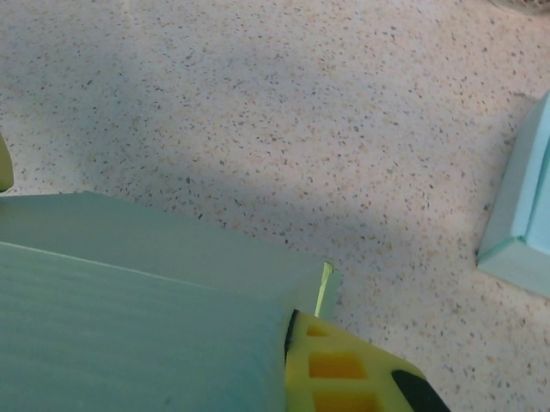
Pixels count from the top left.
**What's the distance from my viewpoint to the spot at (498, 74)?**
24.7 centimeters.

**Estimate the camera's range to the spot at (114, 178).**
24.1 centimeters.

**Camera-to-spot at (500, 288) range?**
18.9 centimeters.

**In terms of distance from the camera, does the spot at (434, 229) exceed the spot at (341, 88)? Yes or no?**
No.

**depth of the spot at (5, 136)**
26.5 centimeters.

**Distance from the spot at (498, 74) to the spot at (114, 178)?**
29.2 centimeters.

